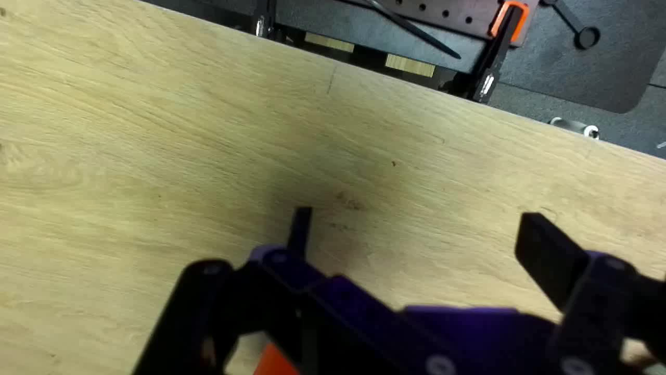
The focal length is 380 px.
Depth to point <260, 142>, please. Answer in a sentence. Its depth is about 13.8 in.
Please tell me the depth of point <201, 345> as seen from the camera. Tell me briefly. Close to 3.2 in.
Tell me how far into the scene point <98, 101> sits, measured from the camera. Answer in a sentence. I'd say 13.6 in.
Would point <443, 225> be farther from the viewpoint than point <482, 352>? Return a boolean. true
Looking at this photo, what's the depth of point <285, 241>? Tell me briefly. 14.9 in or so.
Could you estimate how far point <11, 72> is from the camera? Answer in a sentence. Point <11, 72> sits about 13.4 in away.
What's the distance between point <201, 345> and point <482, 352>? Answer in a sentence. It's about 2.4 in.
